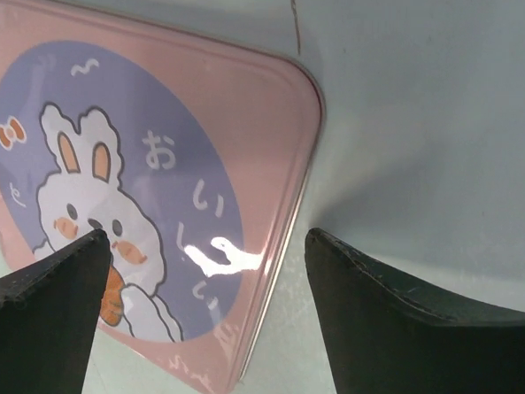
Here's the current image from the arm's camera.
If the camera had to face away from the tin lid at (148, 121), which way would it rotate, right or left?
right

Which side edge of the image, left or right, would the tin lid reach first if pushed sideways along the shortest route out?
left

